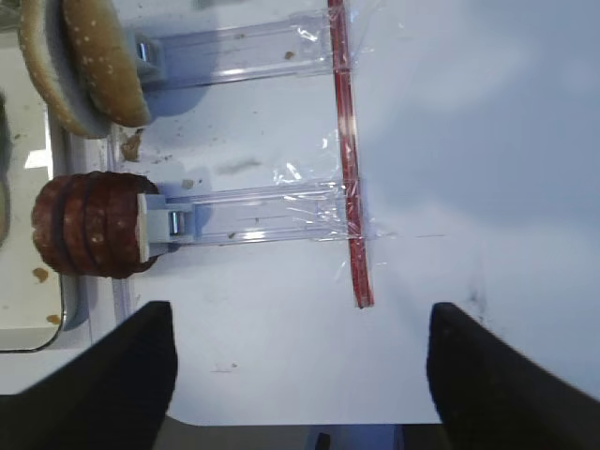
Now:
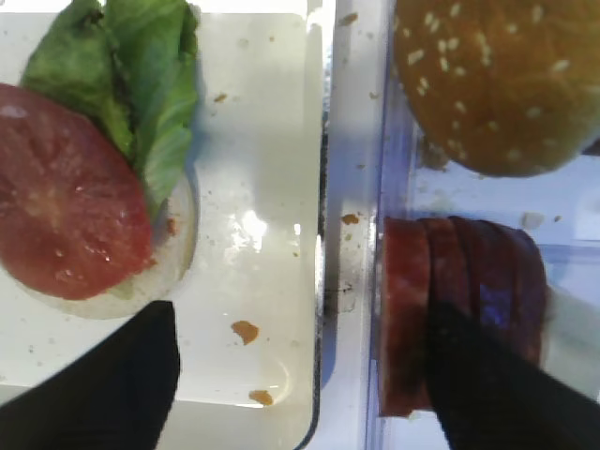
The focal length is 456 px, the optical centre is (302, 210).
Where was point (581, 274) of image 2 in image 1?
[221, 211]
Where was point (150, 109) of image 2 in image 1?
out of view
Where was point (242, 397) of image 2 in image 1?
[42, 321]
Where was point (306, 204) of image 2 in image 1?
hidden
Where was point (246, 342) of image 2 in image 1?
[41, 281]
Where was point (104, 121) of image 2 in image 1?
out of view
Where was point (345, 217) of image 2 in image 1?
hidden
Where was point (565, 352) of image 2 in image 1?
[142, 224]
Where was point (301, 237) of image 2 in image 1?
hidden
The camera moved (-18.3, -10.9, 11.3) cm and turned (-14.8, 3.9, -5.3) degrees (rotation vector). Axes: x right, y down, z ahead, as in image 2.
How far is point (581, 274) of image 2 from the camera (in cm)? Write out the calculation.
Same point in image 1: (221, 211)
Lens distortion: small
Corrected for the turn = (221, 211) rotated by (14.8, -3.9, 5.3) degrees = (191, 80)
Parallax in x = 191 − 581 = -390 px
Pixels from centre = 191 − 302 = -111 px
Depth = (focal length × move right − pixels from centre × move ahead) / parallax = (456 × (-18.3) − (-111) × 11.3) / (-390) = (-8344.8 − (-1254.3)) / (-390) = -7090.5 / (-390) = 18.2 cm
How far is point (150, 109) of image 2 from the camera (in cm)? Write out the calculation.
Same point in image 1: out of view, so can't triangulate
Depth ≈ 15.7 cm
